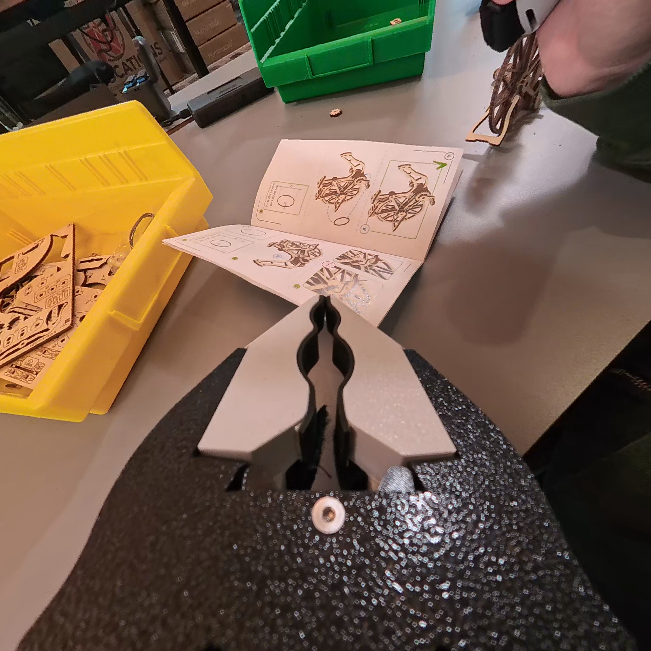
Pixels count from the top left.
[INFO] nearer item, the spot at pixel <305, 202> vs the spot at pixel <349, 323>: The spot at pixel <349, 323>
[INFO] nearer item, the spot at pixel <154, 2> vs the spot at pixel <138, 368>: The spot at pixel <138, 368>
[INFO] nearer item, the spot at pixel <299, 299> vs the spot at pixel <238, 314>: The spot at pixel <299, 299>
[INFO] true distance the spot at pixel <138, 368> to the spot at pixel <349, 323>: 18.0 centimeters
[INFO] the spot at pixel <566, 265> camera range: 16.5 centimeters
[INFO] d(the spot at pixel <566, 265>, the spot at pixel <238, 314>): 21.8 centimeters
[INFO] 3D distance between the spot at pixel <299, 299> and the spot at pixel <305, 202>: 11.4 centimeters
